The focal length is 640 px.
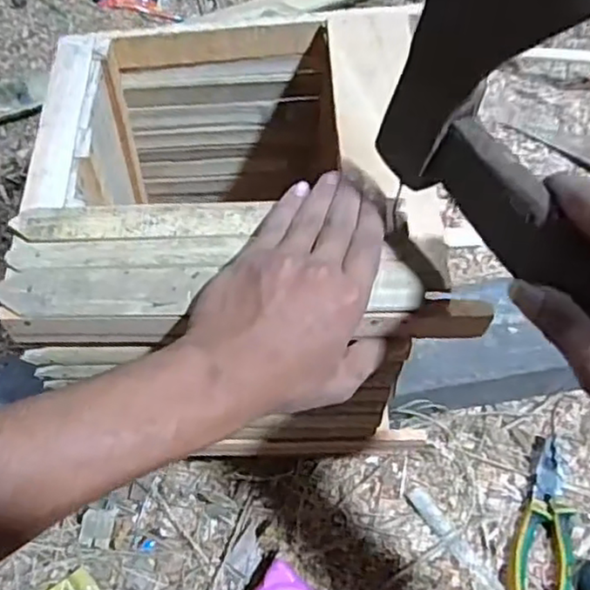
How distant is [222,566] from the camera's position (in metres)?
0.58

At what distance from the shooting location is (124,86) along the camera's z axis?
0.55 meters

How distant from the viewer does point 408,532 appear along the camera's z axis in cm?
61.4

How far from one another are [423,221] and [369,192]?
1.47 inches

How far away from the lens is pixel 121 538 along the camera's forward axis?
0.58 m

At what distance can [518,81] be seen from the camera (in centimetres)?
91.0

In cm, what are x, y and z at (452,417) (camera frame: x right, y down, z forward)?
(16.1, 12.8, 67.2)

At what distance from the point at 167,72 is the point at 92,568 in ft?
1.48

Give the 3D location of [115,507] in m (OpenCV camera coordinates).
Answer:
(-0.176, 0.209, 0.598)

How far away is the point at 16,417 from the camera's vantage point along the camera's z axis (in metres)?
0.27

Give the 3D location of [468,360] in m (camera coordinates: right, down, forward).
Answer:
(0.166, 0.066, 0.638)

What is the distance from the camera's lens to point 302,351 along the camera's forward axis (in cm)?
33.6

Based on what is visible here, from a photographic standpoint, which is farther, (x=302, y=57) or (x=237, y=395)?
(x=302, y=57)

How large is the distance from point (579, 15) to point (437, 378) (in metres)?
0.42

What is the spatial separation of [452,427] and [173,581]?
0.32 m

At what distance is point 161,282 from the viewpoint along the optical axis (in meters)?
0.37

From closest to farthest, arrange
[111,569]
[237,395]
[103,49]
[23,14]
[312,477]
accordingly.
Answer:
1. [237,395]
2. [103,49]
3. [111,569]
4. [312,477]
5. [23,14]

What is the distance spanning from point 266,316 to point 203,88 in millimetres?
313

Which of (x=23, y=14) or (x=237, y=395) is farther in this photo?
(x=23, y=14)

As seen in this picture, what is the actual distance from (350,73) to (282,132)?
0.452 ft

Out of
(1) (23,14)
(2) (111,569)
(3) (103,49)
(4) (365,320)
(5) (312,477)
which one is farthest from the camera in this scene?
(1) (23,14)

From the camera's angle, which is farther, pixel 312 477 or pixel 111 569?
pixel 312 477

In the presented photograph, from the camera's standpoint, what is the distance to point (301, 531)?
601mm
